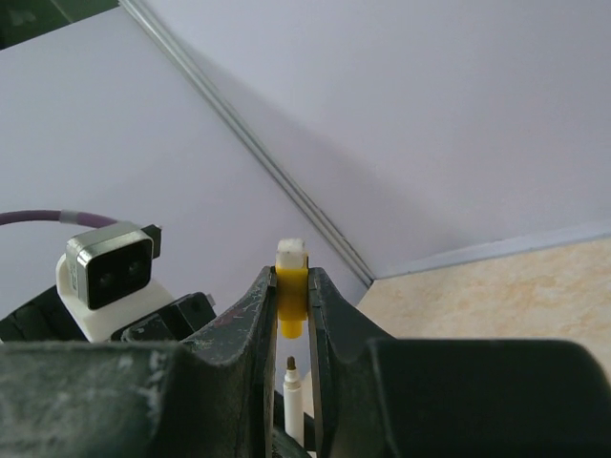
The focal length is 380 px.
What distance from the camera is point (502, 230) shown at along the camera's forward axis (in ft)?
2.286

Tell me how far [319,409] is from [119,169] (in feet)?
2.776

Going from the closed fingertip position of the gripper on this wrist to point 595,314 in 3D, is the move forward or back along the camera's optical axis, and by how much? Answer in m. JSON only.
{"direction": "forward", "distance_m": 0.306}

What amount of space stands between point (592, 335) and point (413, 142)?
0.410m

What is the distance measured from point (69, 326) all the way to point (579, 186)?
66.9 centimetres

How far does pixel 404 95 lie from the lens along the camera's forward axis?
64.5 cm

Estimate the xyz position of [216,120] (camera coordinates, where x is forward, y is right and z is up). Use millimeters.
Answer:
(948, -226, 283)

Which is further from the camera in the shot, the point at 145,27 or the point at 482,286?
the point at 145,27

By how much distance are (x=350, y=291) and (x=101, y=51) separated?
2.770 feet

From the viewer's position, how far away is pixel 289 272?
0.141m

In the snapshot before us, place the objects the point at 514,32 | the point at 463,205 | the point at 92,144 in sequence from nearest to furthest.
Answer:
the point at 514,32
the point at 463,205
the point at 92,144

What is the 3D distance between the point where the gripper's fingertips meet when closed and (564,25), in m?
0.518

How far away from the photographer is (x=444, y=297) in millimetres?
707

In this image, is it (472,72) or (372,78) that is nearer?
(472,72)

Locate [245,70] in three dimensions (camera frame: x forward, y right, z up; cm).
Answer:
(84.3, -13.5, 36.6)

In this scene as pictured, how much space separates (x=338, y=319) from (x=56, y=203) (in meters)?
0.815

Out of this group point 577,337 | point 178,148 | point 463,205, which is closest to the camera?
point 577,337

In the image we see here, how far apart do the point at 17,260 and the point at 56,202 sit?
12.8 centimetres

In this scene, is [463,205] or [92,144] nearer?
[463,205]

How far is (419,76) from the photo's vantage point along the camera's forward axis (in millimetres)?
606

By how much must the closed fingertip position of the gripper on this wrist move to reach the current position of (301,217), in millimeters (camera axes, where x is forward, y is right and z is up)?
(854, -7, 60)

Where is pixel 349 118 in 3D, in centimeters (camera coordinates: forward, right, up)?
(75.1, 8.9, 22.8)

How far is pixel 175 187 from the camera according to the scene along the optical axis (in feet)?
2.814

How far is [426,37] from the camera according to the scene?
0.561 meters

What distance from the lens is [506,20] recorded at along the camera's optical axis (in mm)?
484

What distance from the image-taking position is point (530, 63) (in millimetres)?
498

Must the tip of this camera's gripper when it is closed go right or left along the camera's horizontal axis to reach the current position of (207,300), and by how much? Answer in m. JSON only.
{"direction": "left", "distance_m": 0.059}
